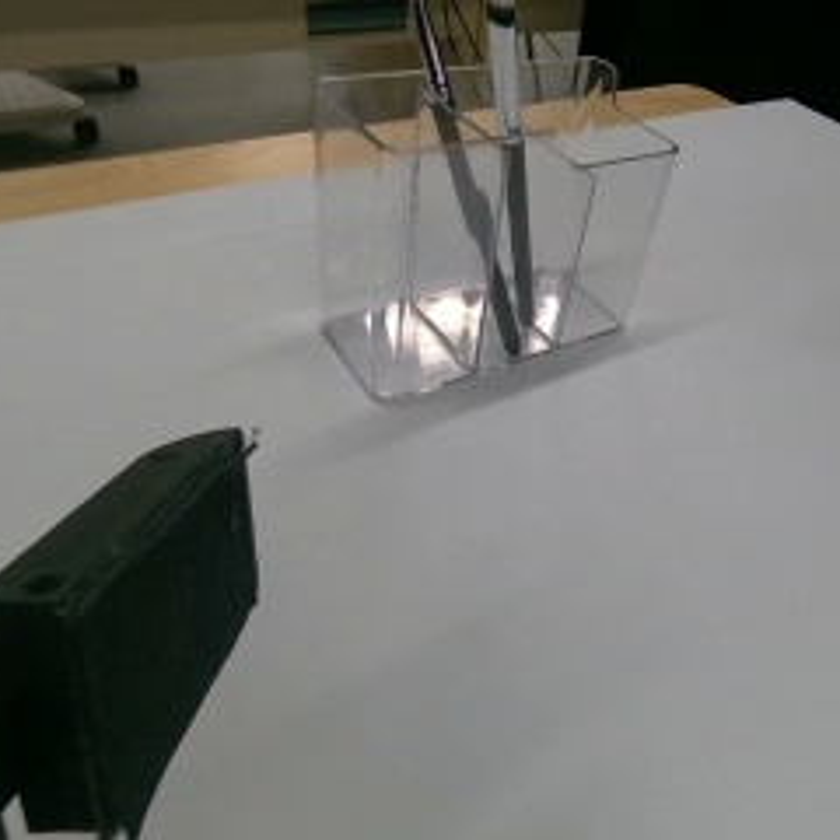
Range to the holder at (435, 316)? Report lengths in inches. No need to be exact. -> 11 in
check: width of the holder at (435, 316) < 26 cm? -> Yes
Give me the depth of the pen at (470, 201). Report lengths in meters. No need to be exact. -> 0.25 m
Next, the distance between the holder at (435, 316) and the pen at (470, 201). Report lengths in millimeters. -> 45 mm
